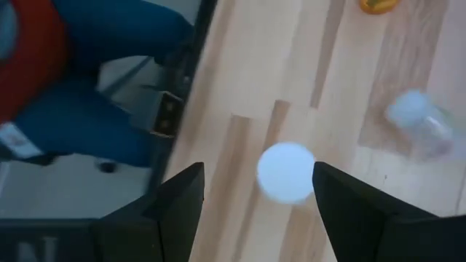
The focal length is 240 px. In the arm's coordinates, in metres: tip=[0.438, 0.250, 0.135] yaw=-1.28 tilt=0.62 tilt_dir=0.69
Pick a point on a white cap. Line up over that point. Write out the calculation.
White cap: at (286, 172)
Where the gripper would land: (273, 176)
Offset right in the picture ≈ 0.009 m
Offset up in the picture ≈ 0.002 m
Picture right, in the arm's axes = (cos(yaw), sin(yaw)) = (cos(-1.28), sin(-1.28)) = (0.287, -0.958)
Picture up, in the arm's axes = (-sin(yaw), cos(yaw)) = (0.958, 0.287)
Move = offset right × picture right + offset up × picture up = 0.009 × (0.287, -0.958) + 0.002 × (0.958, 0.287) = (0.004, -0.008) m
Goal = tip + move = (0.438, 0.250) + (0.004, -0.008) = (0.442, 0.242) m
Distance to move = √(0.004² + (-0.008)²) = 0.009 m
Already lined up (within 0.02 m)? 0.009 < 0.02, so yes
